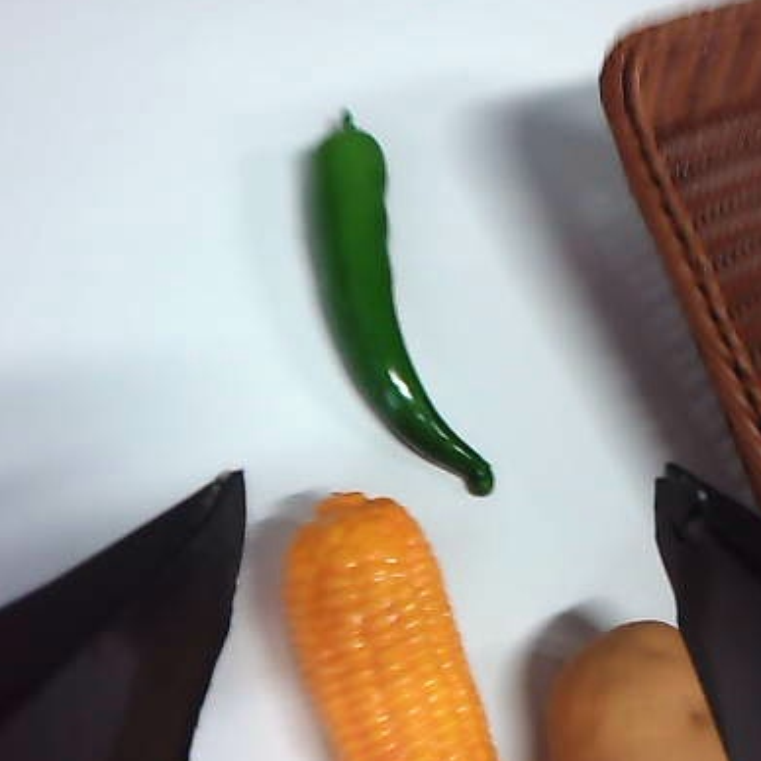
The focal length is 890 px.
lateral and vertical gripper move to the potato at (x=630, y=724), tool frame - Right by 5 cm / down by 14 cm.
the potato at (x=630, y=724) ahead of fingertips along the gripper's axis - 10 cm.
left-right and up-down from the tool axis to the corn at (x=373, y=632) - Left by 2 cm / down by 11 cm.
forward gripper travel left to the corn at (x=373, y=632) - 10 cm.
